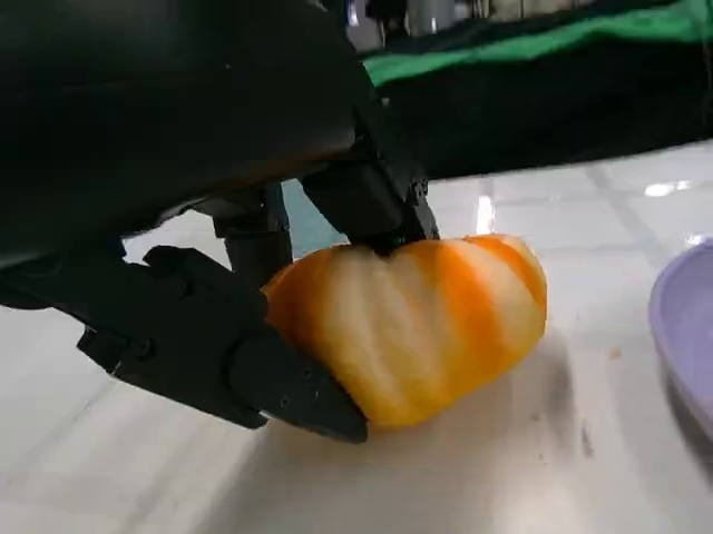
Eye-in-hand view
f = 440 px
Query: At what distance from the camera does the point at 100,320 appear?
Result: The camera is 0.075 m from the point at 100,320.
Query: What distance separates the bread at 418,323 from the camera?
Result: I'd say 0.126 m.
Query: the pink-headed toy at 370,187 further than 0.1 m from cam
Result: I can't tell, because I don't see any pink-headed toy.
